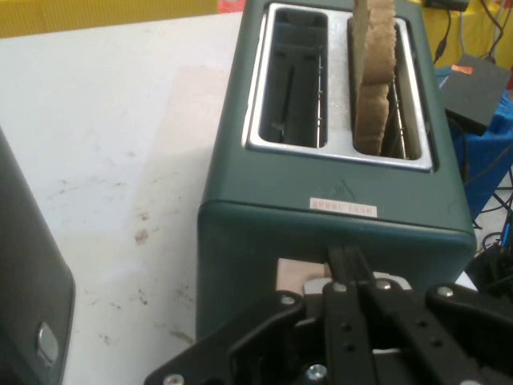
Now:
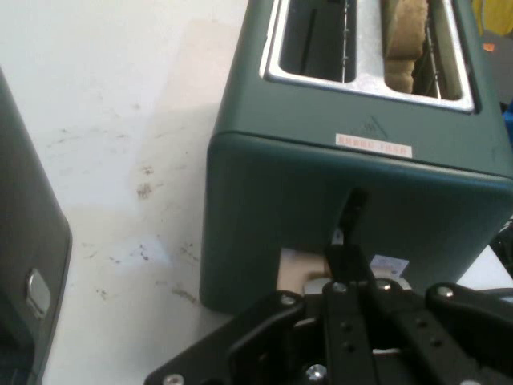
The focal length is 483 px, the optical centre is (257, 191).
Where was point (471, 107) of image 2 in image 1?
[430, 165]
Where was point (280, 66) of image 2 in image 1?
[259, 135]
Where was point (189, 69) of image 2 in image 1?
[180, 115]
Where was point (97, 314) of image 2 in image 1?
[101, 358]
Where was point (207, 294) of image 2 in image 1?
[203, 337]
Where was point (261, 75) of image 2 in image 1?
[243, 145]
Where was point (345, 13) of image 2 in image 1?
[319, 74]
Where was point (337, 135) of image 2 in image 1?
[311, 199]
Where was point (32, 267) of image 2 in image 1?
[41, 321]
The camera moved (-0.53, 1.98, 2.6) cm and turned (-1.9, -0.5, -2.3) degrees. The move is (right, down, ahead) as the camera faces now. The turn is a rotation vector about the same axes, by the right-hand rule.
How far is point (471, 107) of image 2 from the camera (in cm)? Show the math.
Same point in image 1: (430, 165)
Lens distortion: small
Corrected for the turn = (430, 165) rotated by (1.9, 0.5, 2.3) degrees = (436, 156)
Disparity in y = 156 - 107 = 49 px
Pixels from centre = 156 - 191 = -35 px
Depth = (focal length * move down - pixels from centre * move ahead) / disparity = (483 * 1.98 - (-35) * 2.6) / 49 = (956.34 - (-91)) / 49 = 1047.34 / 49 = 21.4 cm
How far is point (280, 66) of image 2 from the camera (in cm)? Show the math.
Same point in image 1: (259, 135)
Lens distortion: small
Corrected for the turn = (259, 135) rotated by (1.9, 0.5, 2.3) degrees = (266, 119)
Disparity in y = 119 - 66 = 53 px
Pixels from centre = 119 - 191 = -72 px
Depth = (focal length * move down - pixels from centre * move ahead) / disparity = (483 * 1.98 - (-72) * 2.6) / 53 = (956.34 - (-187.2)) / 53 = 1143.54 / 53 = 21.6 cm
